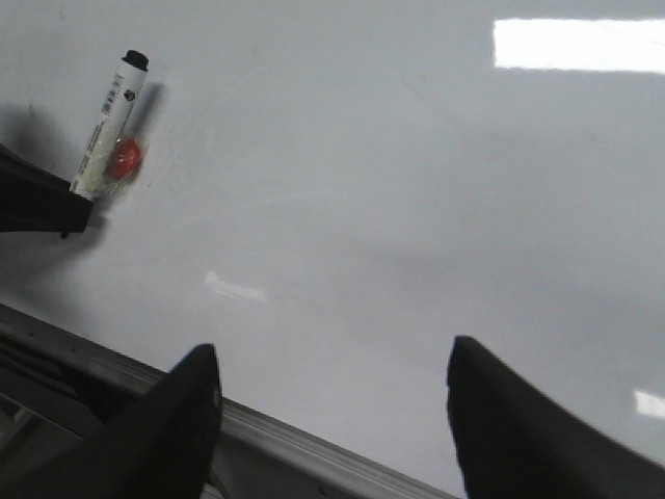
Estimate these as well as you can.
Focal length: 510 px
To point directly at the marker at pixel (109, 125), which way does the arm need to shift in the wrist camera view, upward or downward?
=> up
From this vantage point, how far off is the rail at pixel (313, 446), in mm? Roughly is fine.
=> 289mm
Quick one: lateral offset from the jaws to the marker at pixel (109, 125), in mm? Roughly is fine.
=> 134mm to the left
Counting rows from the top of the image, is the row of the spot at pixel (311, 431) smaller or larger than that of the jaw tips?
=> larger
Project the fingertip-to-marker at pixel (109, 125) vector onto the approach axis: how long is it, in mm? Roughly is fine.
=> 215mm
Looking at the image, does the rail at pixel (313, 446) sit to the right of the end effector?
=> no
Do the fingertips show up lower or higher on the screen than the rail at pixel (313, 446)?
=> higher
